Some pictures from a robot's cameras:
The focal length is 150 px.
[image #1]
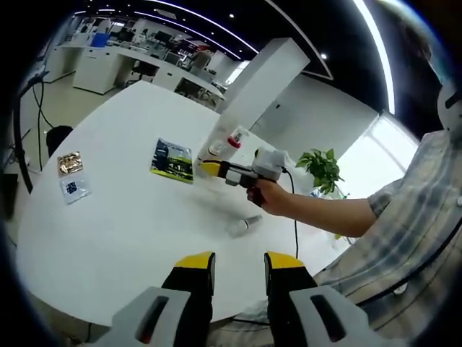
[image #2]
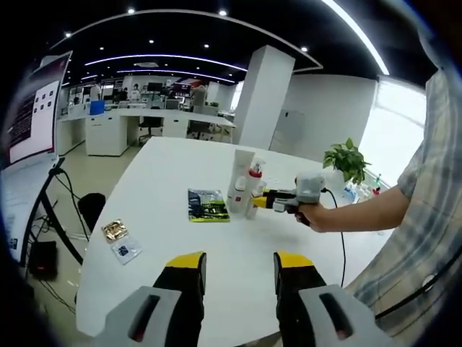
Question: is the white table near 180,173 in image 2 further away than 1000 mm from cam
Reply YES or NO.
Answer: NO.

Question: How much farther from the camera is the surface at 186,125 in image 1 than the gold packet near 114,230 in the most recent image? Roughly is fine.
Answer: 330 mm.

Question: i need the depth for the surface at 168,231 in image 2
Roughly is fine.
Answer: 333 mm.

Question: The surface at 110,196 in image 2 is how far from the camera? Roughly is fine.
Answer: 358 mm.

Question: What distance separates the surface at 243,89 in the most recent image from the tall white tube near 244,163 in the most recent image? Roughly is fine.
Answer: 2973 mm.

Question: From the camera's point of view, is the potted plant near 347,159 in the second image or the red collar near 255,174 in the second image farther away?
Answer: The potted plant.

